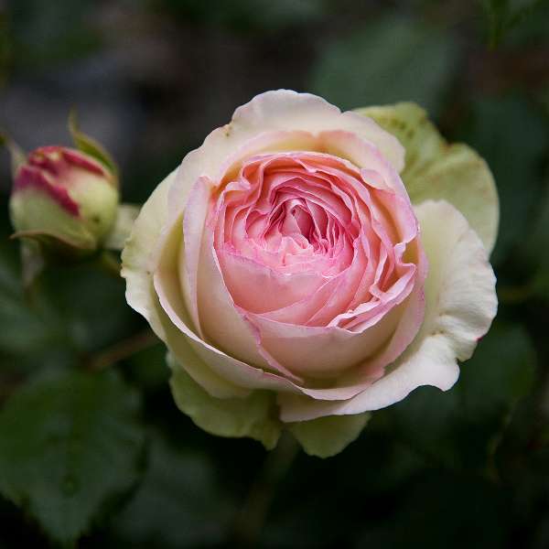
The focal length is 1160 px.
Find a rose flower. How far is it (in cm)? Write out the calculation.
Location: (315, 266)
Opposite edges: (169, 346), (490, 176)
Span in the image = √((490 − 169)² + (346 − 176)²) = 363 px
Actual span ≈ 8.7 cm
Distance = focal length × actual span ÷ span in the image = 1160 × 8.7 ÷ 363 = 27.8 cm
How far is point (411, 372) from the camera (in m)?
0.265
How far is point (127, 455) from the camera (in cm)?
33.3
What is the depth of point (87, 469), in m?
0.330
